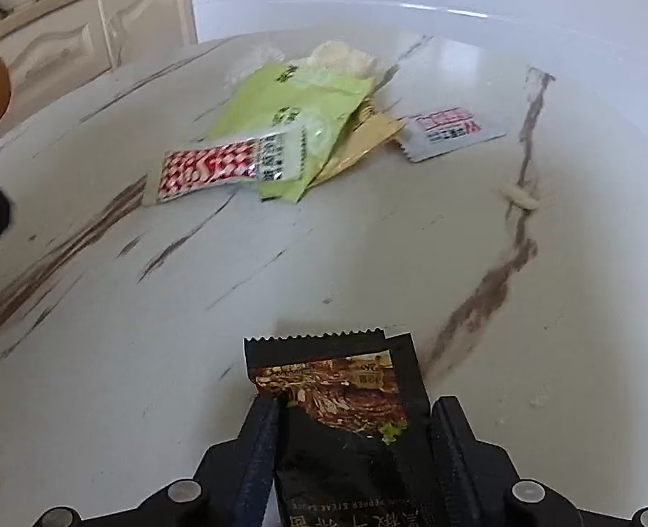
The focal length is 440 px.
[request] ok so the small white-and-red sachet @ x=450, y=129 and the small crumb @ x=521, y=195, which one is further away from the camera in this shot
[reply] small white-and-red sachet
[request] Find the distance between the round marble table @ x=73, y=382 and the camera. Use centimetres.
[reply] 12.7
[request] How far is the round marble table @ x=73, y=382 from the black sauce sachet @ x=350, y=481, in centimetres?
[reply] 9.9
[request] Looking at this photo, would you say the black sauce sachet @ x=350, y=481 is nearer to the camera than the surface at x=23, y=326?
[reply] Yes.
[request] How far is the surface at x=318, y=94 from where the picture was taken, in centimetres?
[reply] 20.4
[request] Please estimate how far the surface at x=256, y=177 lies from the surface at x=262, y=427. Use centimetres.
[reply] 12.5
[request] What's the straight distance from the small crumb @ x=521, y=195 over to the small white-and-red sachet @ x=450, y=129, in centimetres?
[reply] 5.7
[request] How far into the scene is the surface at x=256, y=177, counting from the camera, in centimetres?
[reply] 19.2
